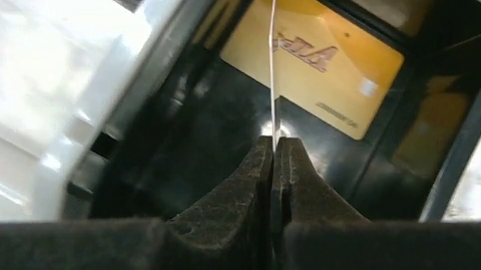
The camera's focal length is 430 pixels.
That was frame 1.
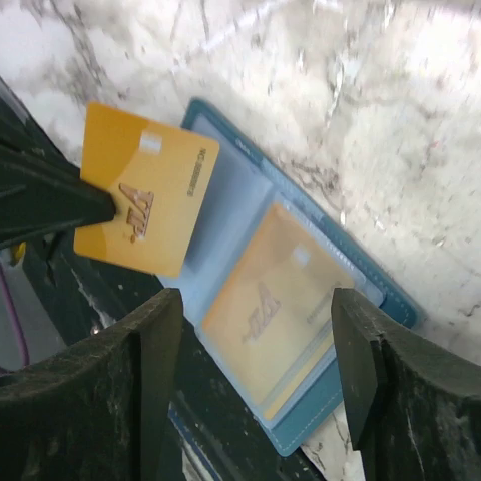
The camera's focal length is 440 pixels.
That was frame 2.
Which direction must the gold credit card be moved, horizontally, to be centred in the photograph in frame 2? Right.
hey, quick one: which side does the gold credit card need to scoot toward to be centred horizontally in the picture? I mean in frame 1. Left.
